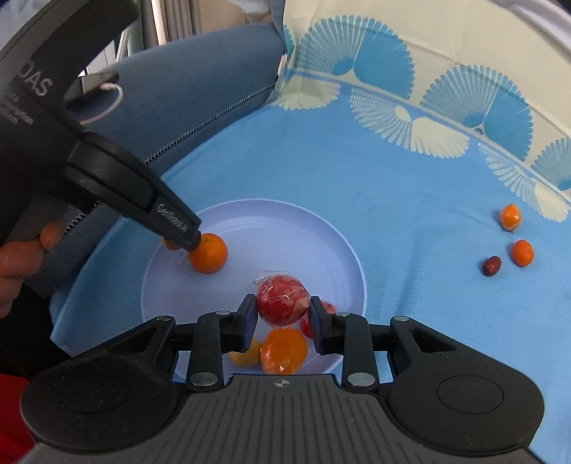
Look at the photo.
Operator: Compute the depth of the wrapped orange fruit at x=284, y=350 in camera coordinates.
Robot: 182 mm
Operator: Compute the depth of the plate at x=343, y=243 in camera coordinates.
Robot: 251 mm
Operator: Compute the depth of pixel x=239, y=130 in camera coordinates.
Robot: 410 mm
